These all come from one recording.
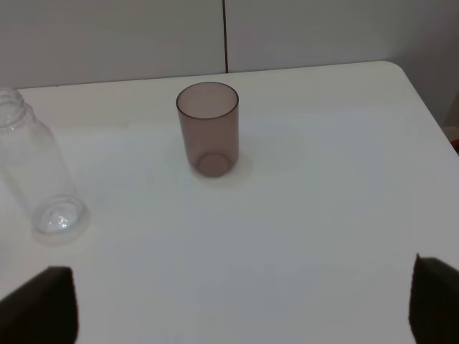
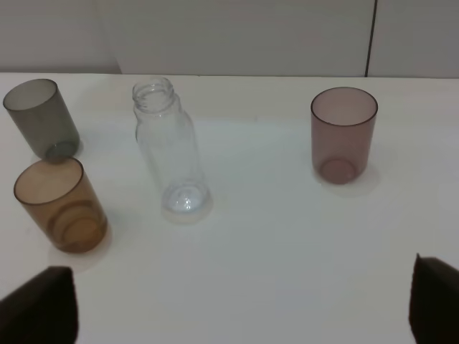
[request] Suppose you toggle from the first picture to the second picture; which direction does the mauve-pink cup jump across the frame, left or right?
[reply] Right.
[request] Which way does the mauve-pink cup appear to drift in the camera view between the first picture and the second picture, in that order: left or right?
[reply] Right.
